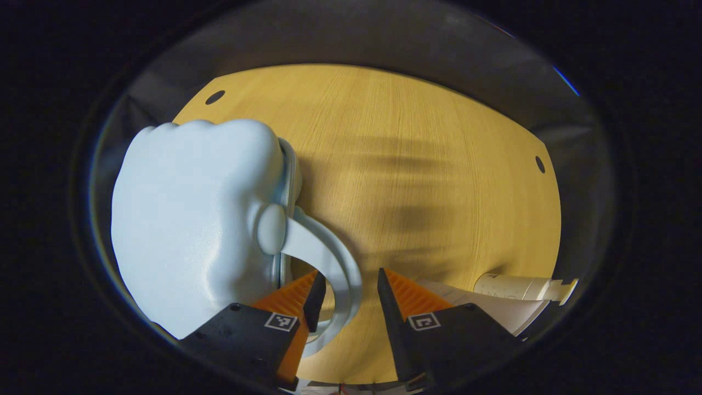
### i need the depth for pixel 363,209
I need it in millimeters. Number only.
223

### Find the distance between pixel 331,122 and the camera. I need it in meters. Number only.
0.260

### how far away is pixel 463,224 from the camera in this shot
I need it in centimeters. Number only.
21.9

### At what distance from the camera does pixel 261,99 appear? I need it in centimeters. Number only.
28.6

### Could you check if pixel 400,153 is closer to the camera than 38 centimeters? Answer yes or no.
yes

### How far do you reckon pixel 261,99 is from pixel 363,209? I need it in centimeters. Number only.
34.3

